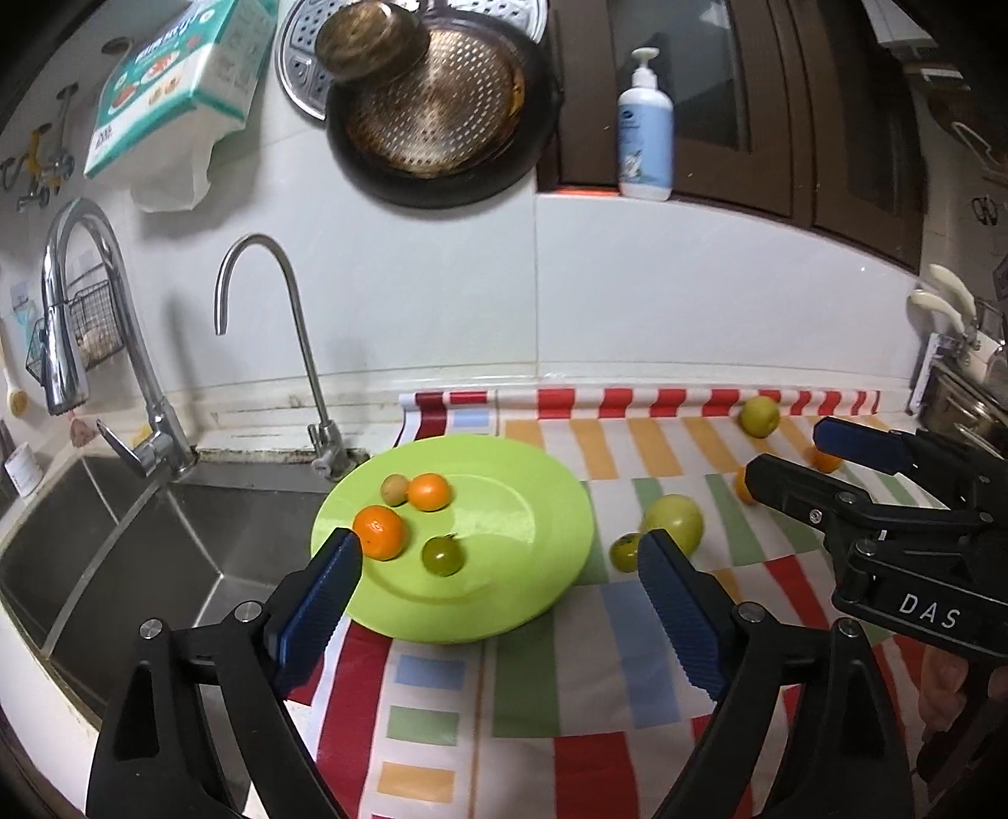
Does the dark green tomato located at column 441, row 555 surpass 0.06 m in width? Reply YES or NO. NO.
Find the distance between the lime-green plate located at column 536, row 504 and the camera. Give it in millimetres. 313 mm.
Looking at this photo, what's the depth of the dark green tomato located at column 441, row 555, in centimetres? 25.1 cm.
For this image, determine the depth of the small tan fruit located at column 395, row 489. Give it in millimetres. 314 mm.
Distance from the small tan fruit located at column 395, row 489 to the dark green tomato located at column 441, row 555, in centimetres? 8.6 cm.
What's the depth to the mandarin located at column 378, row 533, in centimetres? 25.8 cm.
